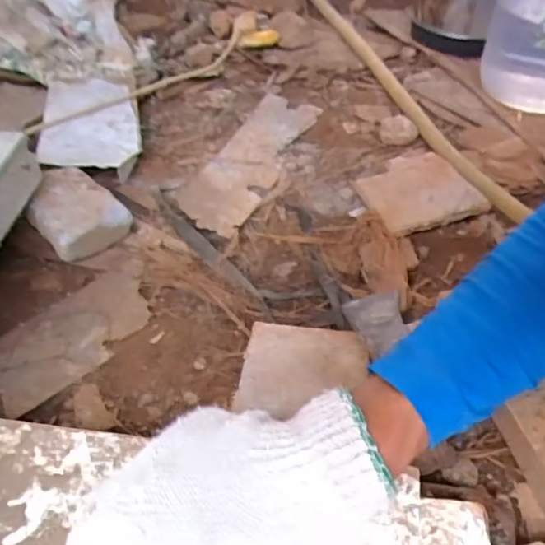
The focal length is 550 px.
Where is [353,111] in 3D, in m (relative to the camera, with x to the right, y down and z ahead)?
(0.108, -0.214, 0.737)

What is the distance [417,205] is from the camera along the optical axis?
586 millimetres

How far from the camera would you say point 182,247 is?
567 mm

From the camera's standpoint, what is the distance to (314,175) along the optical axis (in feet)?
2.112

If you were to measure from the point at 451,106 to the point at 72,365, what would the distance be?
55.1 cm

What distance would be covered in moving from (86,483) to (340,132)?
1.684ft

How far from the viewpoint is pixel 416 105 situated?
2.399ft

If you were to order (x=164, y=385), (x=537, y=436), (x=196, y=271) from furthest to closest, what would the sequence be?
(x=196, y=271)
(x=164, y=385)
(x=537, y=436)

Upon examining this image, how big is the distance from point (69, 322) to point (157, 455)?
0.283 m

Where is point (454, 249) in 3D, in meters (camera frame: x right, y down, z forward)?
(0.186, -0.023, 0.565)

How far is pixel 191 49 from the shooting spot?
858 mm

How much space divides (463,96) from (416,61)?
13.6cm

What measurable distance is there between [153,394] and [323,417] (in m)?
0.237

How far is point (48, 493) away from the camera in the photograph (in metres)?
0.353

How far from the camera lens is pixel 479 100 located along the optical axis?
70.1 centimetres

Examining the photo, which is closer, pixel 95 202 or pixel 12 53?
pixel 95 202

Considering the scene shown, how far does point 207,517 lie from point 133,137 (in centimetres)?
52.3

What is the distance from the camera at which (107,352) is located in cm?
49.2

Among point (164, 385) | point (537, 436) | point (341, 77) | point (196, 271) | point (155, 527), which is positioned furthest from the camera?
point (341, 77)

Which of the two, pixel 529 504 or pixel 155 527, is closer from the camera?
pixel 155 527

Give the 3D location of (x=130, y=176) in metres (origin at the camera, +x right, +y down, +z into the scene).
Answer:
(-0.163, -0.110, 0.634)

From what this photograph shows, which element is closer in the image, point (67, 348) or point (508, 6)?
point (67, 348)

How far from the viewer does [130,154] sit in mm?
630
